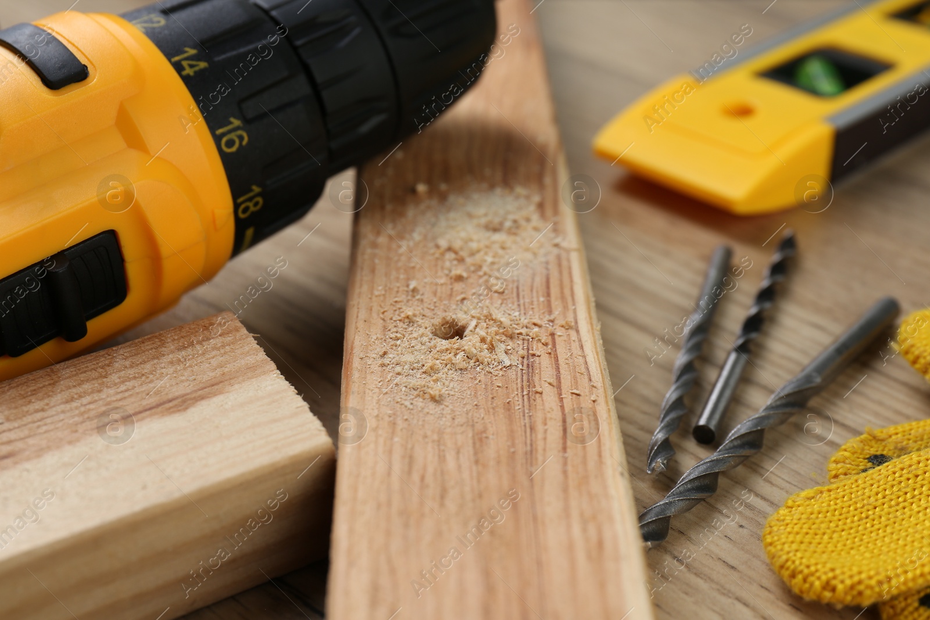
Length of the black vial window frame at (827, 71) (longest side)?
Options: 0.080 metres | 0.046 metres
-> 0.046 metres
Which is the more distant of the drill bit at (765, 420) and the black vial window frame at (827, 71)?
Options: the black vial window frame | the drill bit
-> the black vial window frame
